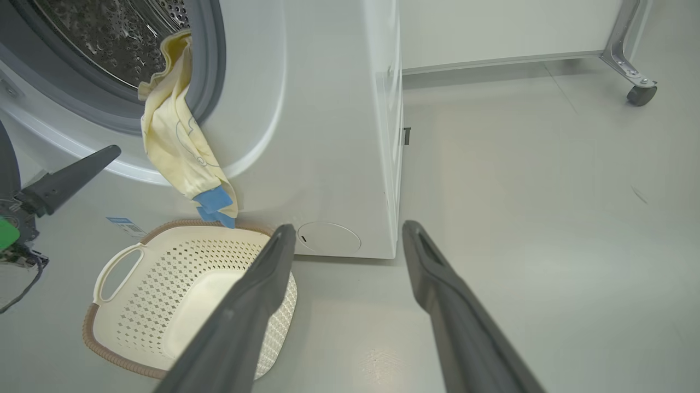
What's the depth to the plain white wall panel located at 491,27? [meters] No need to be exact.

0.72 m.

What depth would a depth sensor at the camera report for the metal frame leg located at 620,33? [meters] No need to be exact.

0.69 m.

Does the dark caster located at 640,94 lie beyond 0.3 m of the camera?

Yes.

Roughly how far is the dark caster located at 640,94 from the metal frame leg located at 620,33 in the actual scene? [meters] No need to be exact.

0.19 m.

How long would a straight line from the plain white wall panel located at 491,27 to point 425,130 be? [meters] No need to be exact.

0.33 m.

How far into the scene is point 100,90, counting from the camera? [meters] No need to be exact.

0.37 m.

